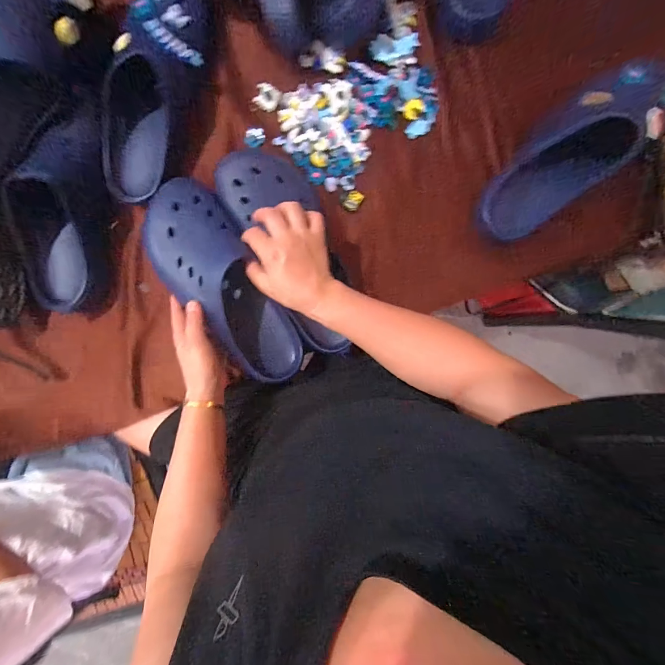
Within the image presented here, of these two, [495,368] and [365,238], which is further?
[365,238]

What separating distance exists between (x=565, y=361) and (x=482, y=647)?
1.442 m

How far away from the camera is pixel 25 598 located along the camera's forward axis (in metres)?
0.373

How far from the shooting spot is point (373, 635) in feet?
0.555

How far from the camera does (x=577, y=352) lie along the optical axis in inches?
51.38

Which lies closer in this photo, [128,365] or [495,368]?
[495,368]

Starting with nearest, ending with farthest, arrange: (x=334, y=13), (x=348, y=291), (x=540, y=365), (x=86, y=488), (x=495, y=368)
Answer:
1. (x=495, y=368)
2. (x=348, y=291)
3. (x=334, y=13)
4. (x=86, y=488)
5. (x=540, y=365)

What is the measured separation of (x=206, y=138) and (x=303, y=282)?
0.295 meters

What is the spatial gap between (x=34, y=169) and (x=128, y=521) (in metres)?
0.624

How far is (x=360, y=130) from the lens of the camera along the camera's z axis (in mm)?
511

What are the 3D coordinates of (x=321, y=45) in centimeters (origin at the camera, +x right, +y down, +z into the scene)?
(-1.8, -39.7, 49.5)

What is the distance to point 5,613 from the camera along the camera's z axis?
1.160 feet

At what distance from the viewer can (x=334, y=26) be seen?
1.602 feet

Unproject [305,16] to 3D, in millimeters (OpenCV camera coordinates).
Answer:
(-40, -425, 483)

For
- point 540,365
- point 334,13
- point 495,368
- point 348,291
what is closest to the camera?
point 495,368

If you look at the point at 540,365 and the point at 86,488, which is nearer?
the point at 86,488

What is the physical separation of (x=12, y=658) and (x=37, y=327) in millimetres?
411

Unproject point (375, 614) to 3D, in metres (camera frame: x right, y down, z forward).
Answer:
(0.022, 0.151, 0.176)

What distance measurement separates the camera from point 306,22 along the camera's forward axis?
485 millimetres

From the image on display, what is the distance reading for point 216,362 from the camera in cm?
42.4

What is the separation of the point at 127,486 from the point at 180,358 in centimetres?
43.3

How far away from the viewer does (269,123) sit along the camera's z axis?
1.648ft

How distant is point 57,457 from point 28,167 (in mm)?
483
